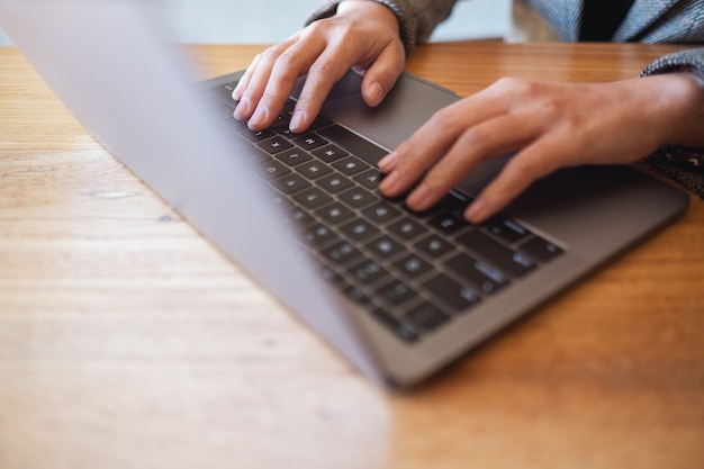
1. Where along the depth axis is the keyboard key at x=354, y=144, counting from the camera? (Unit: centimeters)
Around 73.0 centimeters.
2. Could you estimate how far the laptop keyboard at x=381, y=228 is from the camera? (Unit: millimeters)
Its depth is about 624 millimeters.
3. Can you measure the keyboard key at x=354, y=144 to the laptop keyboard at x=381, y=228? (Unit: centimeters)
roughly 12.4 centimeters
